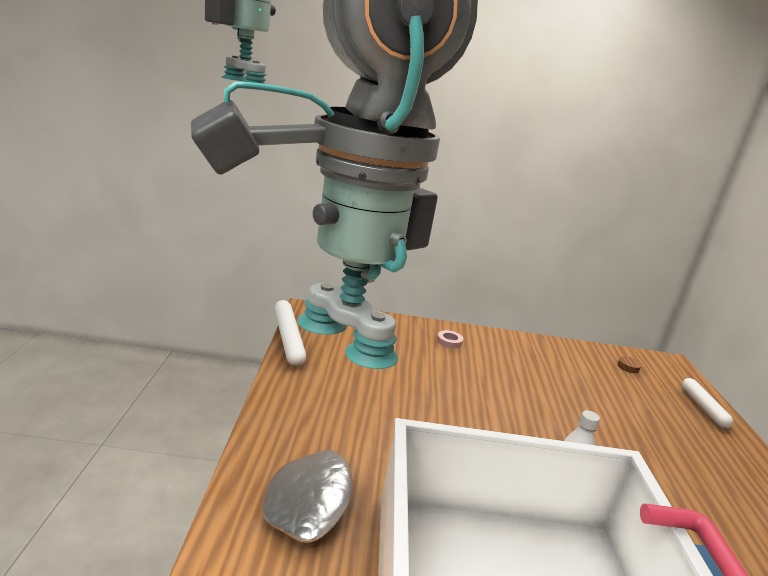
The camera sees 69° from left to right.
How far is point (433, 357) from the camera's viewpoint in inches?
42.46

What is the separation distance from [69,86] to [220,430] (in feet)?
4.268

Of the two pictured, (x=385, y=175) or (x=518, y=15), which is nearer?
(x=385, y=175)

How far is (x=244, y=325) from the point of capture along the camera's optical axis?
7.457ft

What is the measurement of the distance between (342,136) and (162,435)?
1.832 m

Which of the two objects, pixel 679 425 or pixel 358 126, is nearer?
pixel 358 126

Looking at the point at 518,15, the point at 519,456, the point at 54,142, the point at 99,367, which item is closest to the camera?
the point at 519,456

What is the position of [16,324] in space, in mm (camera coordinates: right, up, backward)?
(-1522, -151, -2296)

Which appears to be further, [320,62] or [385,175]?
[320,62]

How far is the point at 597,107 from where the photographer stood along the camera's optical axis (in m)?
1.905

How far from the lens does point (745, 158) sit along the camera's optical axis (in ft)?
6.294

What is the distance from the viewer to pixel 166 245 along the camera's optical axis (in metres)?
2.143

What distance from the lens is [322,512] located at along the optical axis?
64.4 cm

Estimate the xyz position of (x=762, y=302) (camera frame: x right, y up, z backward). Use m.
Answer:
(1.185, -0.045, -1.736)

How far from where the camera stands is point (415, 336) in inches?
45.15

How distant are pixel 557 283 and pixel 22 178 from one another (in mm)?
2055

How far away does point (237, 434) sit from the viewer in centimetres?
79.3

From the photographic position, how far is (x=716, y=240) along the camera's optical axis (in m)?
2.013

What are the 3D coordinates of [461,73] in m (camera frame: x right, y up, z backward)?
(0.262, 0.724, -1.872)

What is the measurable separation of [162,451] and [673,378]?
1.505 metres

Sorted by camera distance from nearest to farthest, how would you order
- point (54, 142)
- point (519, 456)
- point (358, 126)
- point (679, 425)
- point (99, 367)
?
point (358, 126) < point (519, 456) < point (679, 425) < point (54, 142) < point (99, 367)

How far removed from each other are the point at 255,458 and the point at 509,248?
5.106ft

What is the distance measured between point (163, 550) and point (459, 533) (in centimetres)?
111.0
